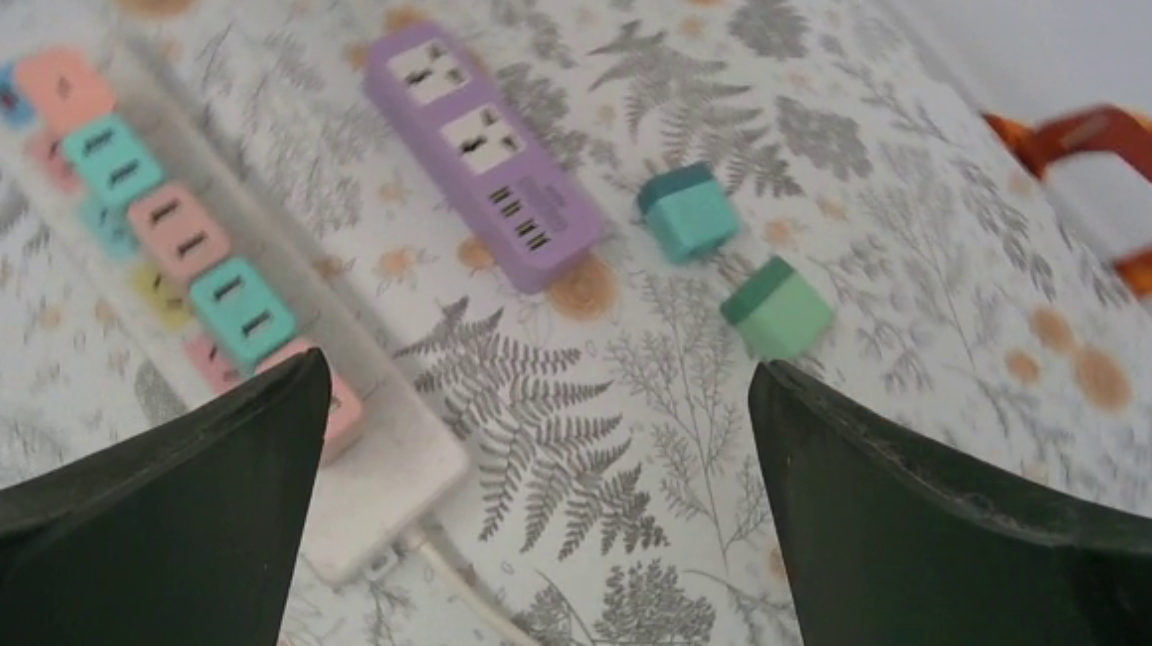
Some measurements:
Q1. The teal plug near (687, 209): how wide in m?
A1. 0.045 m

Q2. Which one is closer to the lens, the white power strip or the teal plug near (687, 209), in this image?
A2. the white power strip

